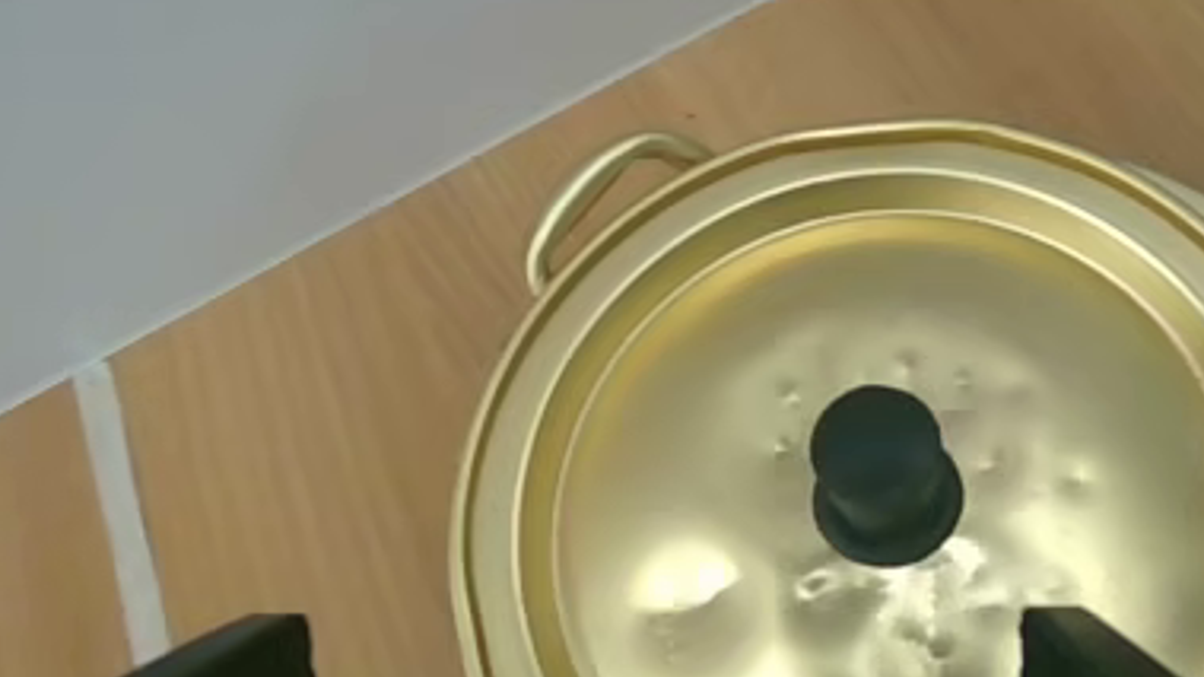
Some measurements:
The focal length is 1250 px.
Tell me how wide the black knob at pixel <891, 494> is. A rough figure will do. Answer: 25 millimeters
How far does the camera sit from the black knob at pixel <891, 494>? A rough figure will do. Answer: 210 millimeters
